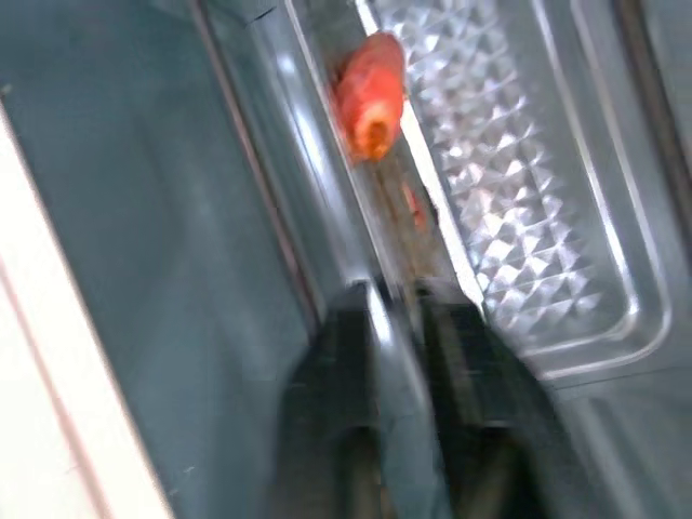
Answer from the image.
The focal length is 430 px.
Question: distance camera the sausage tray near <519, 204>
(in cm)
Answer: I'd say 28.1 centimeters.

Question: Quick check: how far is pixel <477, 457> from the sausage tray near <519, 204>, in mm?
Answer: Roughly 250 millimeters in a straight line.

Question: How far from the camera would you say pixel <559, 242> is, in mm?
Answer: It's 276 millimeters away.

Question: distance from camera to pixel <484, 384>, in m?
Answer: Maybe 0.065 meters.

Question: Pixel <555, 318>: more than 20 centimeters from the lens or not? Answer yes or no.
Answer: yes

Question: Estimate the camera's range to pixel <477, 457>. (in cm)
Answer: It's roughly 6.0 centimeters from the lens.

